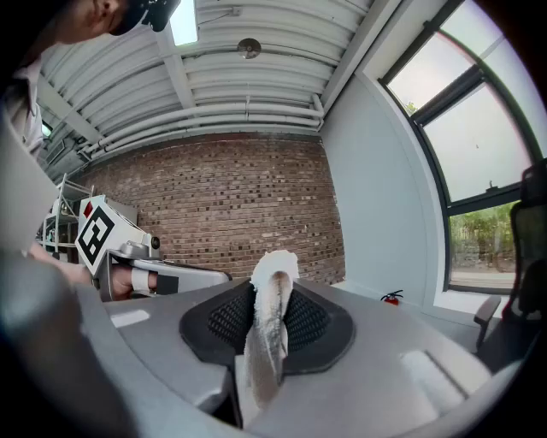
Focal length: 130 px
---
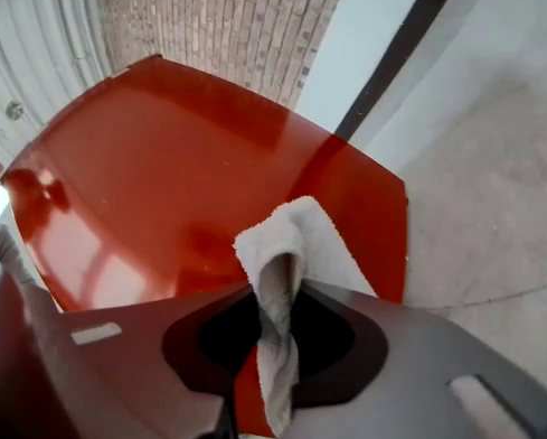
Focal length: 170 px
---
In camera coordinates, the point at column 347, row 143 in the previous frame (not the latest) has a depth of 1.33 meters.
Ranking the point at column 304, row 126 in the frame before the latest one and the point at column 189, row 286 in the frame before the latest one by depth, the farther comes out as the point at column 304, row 126 in the frame before the latest one.
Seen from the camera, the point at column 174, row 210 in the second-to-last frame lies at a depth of 1.33 meters.
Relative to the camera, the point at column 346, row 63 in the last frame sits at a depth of 0.50 meters.
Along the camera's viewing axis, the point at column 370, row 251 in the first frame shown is 1.15 meters out.
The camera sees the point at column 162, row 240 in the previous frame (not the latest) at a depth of 1.26 meters.
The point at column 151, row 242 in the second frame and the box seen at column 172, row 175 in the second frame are 0.07 meters apart.
